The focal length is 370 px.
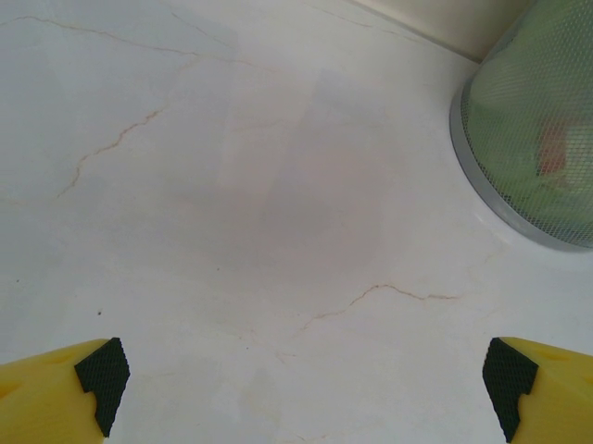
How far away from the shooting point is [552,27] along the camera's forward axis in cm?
25.8

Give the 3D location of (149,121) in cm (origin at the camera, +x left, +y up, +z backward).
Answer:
(11.0, 7.4, -26.9)

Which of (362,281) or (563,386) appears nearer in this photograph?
(563,386)

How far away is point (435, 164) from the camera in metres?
0.33

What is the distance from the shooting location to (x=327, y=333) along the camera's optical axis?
0.799 ft

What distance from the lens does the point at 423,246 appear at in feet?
0.95

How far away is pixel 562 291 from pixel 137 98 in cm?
38.5

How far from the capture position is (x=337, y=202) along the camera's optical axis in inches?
11.24

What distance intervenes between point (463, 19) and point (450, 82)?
81mm

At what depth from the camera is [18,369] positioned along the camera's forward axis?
74 millimetres

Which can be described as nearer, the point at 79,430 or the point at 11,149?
the point at 79,430

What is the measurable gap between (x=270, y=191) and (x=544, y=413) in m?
0.22

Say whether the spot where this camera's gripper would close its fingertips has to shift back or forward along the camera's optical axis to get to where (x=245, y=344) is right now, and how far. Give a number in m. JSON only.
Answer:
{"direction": "forward", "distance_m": 0.134}

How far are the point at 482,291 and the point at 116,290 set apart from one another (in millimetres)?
267

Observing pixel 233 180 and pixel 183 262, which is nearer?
pixel 183 262

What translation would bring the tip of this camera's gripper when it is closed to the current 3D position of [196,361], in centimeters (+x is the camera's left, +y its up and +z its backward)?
(6.1, -4.9, -12.3)

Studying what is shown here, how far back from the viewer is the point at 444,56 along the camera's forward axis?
39.4cm

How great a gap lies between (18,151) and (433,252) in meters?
0.30

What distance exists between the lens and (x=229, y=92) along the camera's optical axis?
299 millimetres

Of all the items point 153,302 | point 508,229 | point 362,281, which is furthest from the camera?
point 508,229

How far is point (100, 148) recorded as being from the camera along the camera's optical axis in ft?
0.82

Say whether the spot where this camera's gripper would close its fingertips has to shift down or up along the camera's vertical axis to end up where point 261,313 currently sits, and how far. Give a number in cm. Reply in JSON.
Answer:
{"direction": "down", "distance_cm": 2.5}

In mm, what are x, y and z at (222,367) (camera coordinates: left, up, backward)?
(45, -88, -219)

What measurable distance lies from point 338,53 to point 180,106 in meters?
0.17

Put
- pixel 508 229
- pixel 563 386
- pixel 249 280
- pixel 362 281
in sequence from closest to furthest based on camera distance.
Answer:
pixel 563 386, pixel 249 280, pixel 362 281, pixel 508 229

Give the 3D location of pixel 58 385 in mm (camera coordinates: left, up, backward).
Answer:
(46, -32, -70)

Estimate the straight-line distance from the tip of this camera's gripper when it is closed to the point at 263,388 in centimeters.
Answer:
14.5
